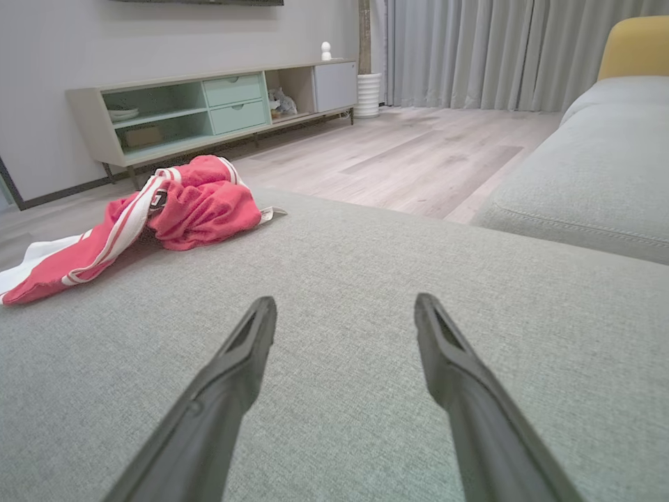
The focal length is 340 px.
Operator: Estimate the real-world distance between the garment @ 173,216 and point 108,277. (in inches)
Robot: 3.4 inches.
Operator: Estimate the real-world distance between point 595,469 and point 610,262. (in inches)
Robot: 8.9 inches.
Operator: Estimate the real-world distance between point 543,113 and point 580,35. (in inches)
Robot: 23.5 inches.
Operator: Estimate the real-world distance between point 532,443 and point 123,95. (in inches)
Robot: 93.6 inches.
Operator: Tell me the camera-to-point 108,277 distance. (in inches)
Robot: 13.4 inches.
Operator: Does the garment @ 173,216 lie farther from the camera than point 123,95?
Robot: No.
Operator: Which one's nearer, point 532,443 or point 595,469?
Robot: Point 532,443.
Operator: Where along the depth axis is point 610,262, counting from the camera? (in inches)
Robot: 11.8 inches.
